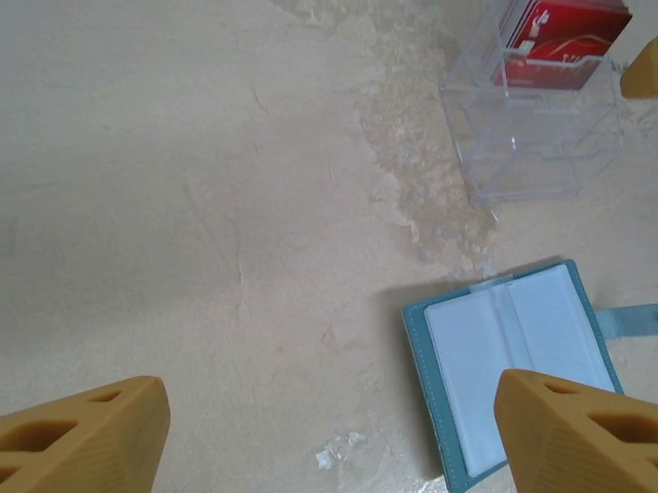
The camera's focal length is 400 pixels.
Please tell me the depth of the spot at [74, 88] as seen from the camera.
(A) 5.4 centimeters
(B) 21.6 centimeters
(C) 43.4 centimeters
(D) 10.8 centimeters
B
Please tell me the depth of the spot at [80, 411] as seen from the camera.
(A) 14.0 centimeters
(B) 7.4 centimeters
B
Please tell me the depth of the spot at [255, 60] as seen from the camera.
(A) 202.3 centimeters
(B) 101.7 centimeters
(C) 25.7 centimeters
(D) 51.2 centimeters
C
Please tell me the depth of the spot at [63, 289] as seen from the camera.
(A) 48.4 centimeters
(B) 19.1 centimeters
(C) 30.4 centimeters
B
